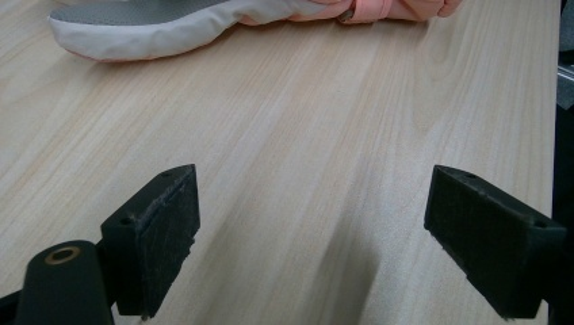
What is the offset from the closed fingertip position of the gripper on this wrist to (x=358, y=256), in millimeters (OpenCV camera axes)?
(20, 31, 7)

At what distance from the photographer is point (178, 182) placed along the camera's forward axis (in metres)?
0.076

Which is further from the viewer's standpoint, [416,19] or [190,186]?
[416,19]

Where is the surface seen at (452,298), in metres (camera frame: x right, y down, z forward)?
(0.067, 0.055, 0.118)

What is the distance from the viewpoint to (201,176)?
5.04 inches

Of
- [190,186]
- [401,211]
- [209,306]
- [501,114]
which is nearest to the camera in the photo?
[190,186]

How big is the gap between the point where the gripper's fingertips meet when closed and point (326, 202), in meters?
0.020

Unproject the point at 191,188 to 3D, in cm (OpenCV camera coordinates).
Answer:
(-2.7, 0.7, 8.3)

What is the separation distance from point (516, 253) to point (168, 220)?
7.8 cm

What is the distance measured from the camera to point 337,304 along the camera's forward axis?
0.113 m

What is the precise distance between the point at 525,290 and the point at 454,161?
0.300 feet

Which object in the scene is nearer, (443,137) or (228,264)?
(228,264)

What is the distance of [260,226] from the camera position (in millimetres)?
122

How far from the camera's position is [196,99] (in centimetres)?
14.4

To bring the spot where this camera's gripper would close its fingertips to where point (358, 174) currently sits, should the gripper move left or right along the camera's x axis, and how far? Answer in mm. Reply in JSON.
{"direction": "right", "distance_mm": 23}

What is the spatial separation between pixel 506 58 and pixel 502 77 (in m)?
0.017

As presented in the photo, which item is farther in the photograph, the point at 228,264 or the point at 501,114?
the point at 501,114

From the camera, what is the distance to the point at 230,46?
0.524ft

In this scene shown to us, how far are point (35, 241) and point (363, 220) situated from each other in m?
0.130

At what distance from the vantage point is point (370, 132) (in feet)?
0.480

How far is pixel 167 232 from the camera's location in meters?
0.069

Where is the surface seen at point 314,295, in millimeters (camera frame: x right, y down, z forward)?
(11, 51, 113)

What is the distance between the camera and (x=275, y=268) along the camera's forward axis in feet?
0.379

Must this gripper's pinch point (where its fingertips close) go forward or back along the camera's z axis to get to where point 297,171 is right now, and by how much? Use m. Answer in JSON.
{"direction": "forward", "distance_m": 0.020}

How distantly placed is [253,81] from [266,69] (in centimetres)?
1.1

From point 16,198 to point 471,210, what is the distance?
160 mm

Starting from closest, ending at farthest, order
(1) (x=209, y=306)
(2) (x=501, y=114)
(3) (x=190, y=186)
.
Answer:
(3) (x=190, y=186) < (1) (x=209, y=306) < (2) (x=501, y=114)
